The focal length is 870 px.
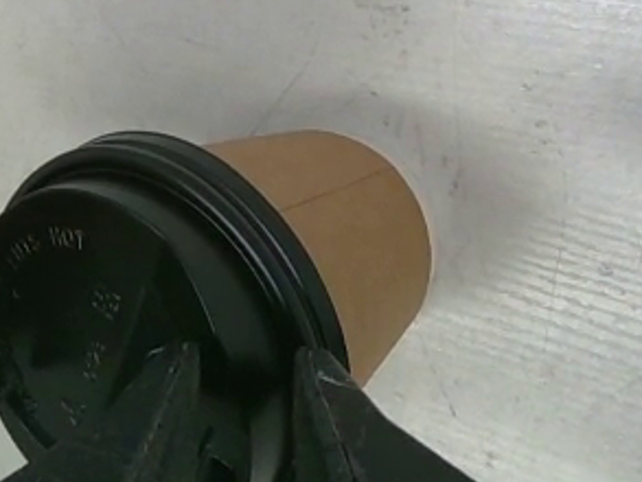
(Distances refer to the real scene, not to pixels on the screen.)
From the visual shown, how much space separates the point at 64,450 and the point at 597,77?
0.160m

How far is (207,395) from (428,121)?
0.109 meters

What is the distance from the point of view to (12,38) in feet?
0.951

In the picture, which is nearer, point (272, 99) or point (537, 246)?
point (537, 246)

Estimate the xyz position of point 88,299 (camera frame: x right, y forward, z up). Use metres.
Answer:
(-0.045, 0.165, -0.011)

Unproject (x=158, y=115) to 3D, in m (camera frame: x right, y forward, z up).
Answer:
(-0.051, 0.270, 0.040)

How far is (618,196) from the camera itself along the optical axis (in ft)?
0.698

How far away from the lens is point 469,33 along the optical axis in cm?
21.8

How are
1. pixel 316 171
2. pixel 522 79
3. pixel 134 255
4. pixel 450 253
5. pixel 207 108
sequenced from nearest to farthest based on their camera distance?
1. pixel 134 255
2. pixel 316 171
3. pixel 522 79
4. pixel 450 253
5. pixel 207 108

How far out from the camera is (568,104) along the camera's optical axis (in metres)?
0.212

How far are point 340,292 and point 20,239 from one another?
65 mm

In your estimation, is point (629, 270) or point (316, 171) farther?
point (629, 270)

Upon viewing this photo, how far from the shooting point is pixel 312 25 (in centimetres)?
23.7

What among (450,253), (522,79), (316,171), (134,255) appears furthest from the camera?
(450,253)

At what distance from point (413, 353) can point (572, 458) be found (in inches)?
2.02

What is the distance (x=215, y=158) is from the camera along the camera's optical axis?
0.529ft

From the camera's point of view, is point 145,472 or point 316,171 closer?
point 145,472

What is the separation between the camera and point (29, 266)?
0.560 ft

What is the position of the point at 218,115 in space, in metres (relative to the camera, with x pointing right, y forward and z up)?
(-0.031, 0.260, 0.038)

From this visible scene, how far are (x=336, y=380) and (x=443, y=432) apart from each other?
0.140 metres

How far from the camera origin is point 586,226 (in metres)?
0.218

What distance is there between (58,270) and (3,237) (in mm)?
16

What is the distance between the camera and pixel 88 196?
15.6 centimetres
